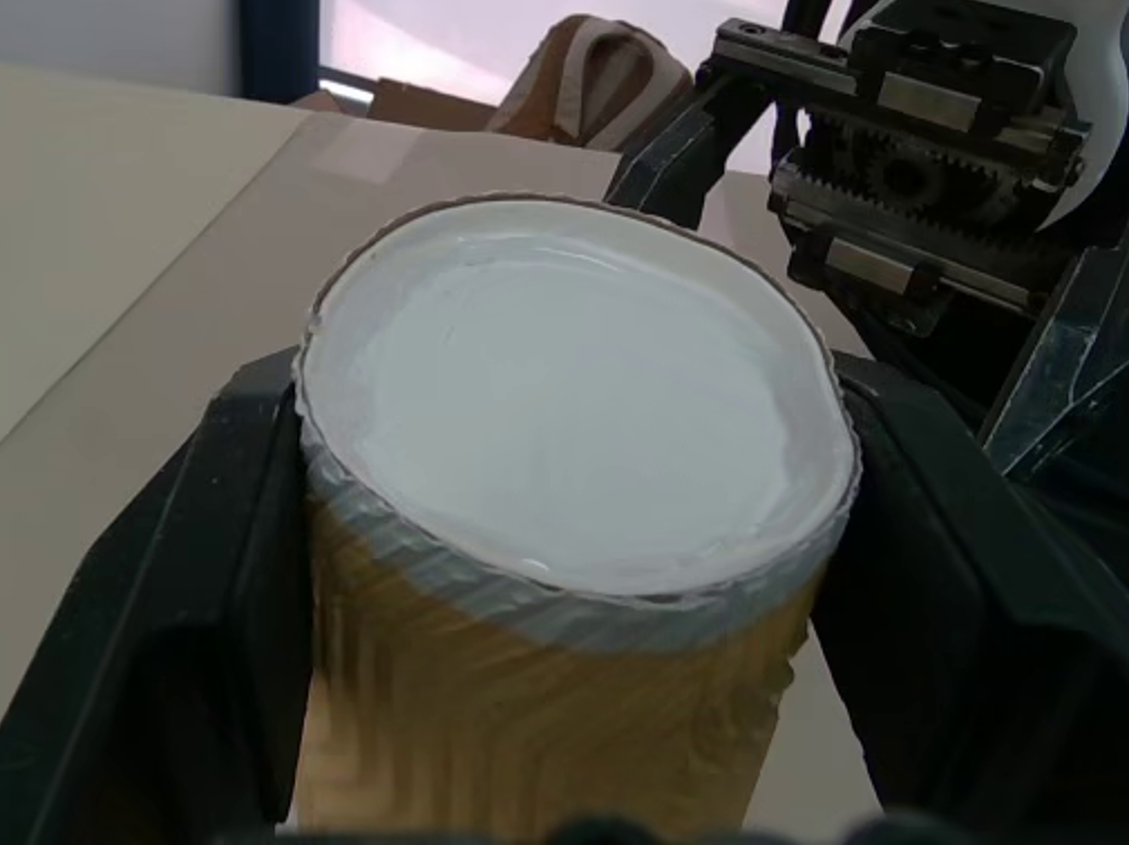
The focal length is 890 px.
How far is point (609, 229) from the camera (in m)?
0.099
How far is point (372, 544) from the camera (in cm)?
6.8
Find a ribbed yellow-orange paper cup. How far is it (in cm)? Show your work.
Pixel: (580, 443)
Endpoints: (314, 518), (843, 518)
Size in the image = 843 - 314 = 529 px
Physical size ≈ 4.2 cm
Distance from the camera = focal length * physical size / size in the image = 890 * 4.2 / 529 = 7.1 cm
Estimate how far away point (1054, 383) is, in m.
0.121
